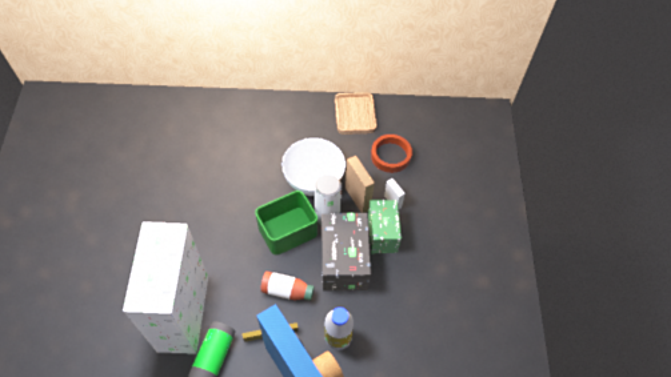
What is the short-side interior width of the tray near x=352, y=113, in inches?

3

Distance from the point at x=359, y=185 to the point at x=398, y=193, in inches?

3

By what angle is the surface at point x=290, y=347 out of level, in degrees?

0

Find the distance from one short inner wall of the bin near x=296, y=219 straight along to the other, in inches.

4

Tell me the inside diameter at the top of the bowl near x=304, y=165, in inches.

5

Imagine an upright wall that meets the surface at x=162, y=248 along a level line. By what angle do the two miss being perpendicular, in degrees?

0

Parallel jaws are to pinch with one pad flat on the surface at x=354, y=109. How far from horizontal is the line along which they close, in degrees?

90

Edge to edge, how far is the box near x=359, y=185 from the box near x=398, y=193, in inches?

2

